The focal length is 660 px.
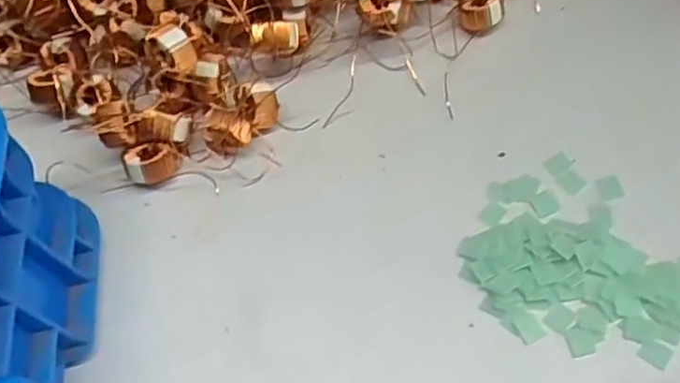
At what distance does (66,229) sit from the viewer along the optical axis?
308mm

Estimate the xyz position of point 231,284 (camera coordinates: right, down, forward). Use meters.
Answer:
(-0.052, 0.044, 0.317)

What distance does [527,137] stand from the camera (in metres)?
0.34

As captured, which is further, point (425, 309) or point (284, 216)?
point (284, 216)

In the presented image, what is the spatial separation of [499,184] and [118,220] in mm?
192

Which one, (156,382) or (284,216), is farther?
(284,216)

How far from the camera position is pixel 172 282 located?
12.60 inches

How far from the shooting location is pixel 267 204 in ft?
1.10

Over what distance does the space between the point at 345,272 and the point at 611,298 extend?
12.0cm

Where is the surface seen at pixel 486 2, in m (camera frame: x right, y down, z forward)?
(0.080, -0.103, 0.361)

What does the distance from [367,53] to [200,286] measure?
0.515ft

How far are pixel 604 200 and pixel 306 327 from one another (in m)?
0.15

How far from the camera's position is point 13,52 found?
0.39m

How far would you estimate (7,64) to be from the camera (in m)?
0.39

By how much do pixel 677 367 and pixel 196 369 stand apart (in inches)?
8.21

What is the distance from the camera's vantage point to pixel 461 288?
0.994ft

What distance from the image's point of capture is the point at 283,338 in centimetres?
30.3

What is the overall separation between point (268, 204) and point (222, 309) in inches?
2.27

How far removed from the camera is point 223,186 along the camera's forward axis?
0.34 m

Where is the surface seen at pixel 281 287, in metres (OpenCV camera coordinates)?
(-0.028, 0.045, 0.314)
